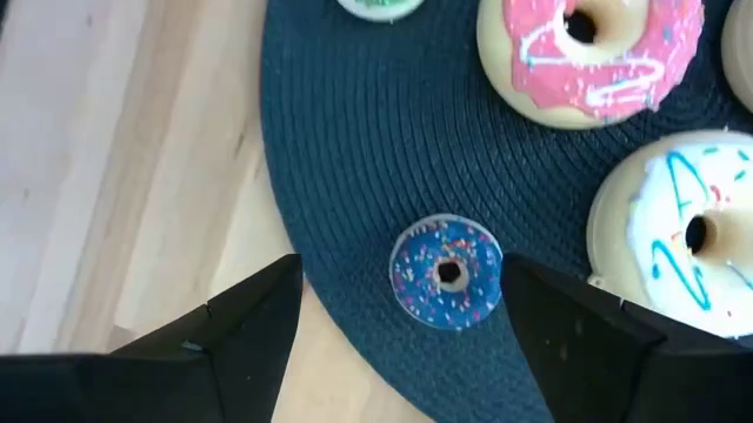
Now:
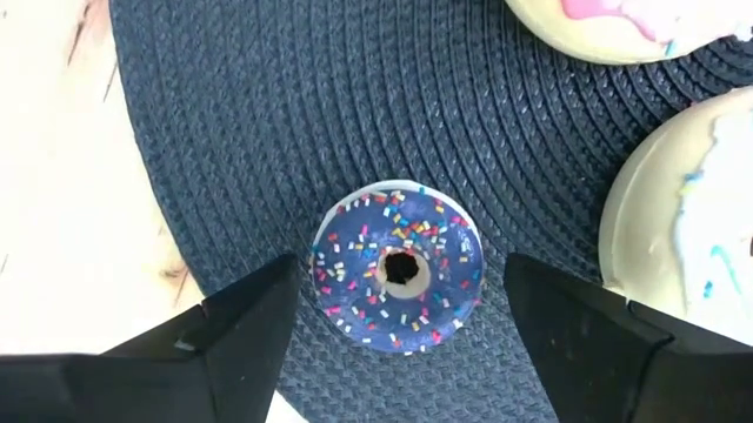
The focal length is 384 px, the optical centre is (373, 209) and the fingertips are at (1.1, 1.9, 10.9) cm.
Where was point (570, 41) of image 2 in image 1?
[543, 119]
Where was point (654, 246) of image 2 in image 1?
[617, 246]
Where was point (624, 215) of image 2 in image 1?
[597, 228]
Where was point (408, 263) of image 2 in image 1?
[453, 268]
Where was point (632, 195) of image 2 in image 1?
[600, 214]
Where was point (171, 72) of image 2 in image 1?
[295, 156]
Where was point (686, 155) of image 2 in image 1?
[630, 184]
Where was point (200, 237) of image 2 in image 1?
[316, 263]
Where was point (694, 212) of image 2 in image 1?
[638, 220]
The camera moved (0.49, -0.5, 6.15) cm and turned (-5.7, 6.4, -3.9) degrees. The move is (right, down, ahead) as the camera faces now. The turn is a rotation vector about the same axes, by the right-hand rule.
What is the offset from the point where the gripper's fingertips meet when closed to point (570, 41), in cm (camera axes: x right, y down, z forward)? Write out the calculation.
In image 1: (543, 119)
Lens distortion: small
Without the rotation = (543, 119) rotated by (5.7, -6.4, 3.9) degrees = (504, 93)
Parallax in x = 504 - 570 = -66 px
Pixels from centre = 504 - 373 = 131 px
Depth = (focal length × move right - pixels from centre × move ahead) / parallax = (384 × 0.49 - 131 × 6.15) / (-66) = (188.16 - 805.65) / (-66) = -617.49 / (-66) = 9.4 cm
Right of the camera = (x - centre x) × depth / focal length = (570 - 373) × 9.4 / 384 = 4.8 cm
Down from the camera = (y - centre y) × depth / focal length = (41 - 209) × 9.4 / 384 = -4.1 cm
From the fingertips = (right, down, depth) - fingertips = (4.8, -4.1, 9.4) - (1.1, 1.9, 10.9) = (3.7, -6.0, -1.5) cm
Would closing now pinch that exact spot? no
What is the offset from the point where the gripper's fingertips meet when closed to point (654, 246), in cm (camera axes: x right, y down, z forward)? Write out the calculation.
In image 1: (617, 246)
Lens distortion: small
Without the rotation = (617, 246) rotated by (5.7, -6.4, 3.9) degrees = (558, 221)
Parallax in x = 558 - 654 = -96 px
Pixels from centre = 558 - 373 = 185 px
Depth = (focal length × move right - pixels from centre × move ahead) / parallax = (384 × 0.49 - 185 × 6.15) / (-96) = (188.16 - 1137.75) / (-96) = -949.59 / (-96) = 9.9 cm
Right of the camera = (x - centre x) × depth / focal length = (654 - 373) × 9.9 / 384 = 7.2 cm
Down from the camera = (y - centre y) × depth / focal length = (246 - 209) × 9.9 / 384 = 1.0 cm
From the fingertips = (right, down, depth) - fingertips = (7.2, 1.0, 9.9) - (1.1, 1.9, 10.9) = (6.1, -0.9, -1.0) cm
Would closing now pinch that exact spot? no
